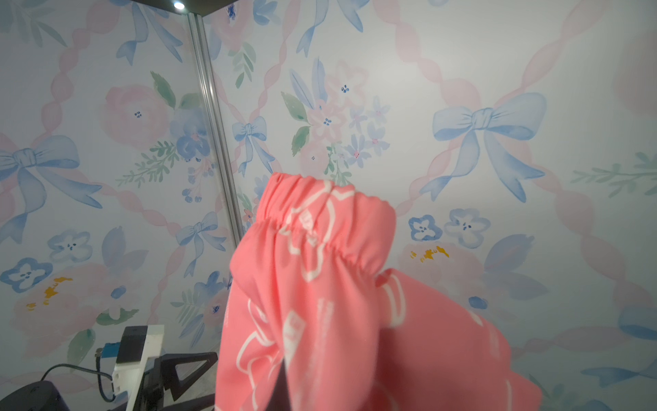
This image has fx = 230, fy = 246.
farther from camera: the spot at (x=537, y=78) than the spot at (x=502, y=281)? -> no
how far the spot at (x=502, y=281) from the spot at (x=189, y=363)
Give it in inches. -> 22 inches
Compute the depth of the spot at (x=307, y=73) in camera coordinates. Give it in inches. -> 20 inches
Which sits in front relative to the camera, the spot at (x=494, y=62) or the spot at (x=130, y=22)? -> the spot at (x=494, y=62)
Would you say the spot at (x=189, y=363) is behind the spot at (x=362, y=153), depth-wise, from the camera's view? -> no
